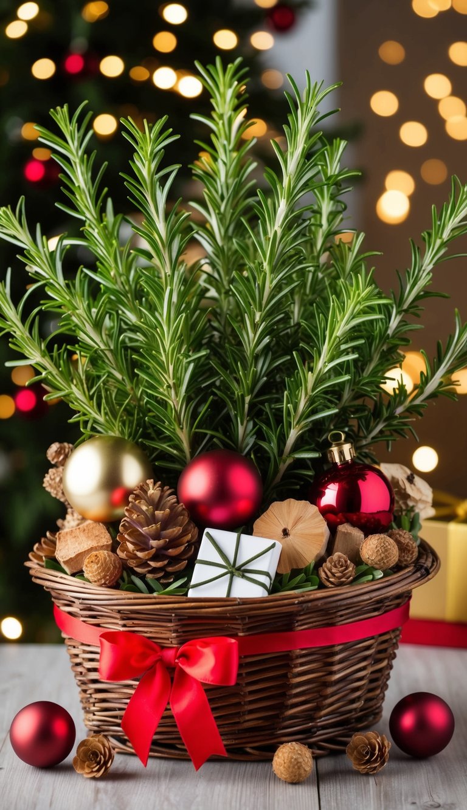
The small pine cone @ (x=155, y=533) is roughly six centimetres across.
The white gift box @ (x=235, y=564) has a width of six centimetres.
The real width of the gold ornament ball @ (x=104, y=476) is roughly seven centimetres.
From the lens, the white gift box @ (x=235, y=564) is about eighty-three centimetres away.
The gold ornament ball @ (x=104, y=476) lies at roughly eighty-nine centimetres from the camera.
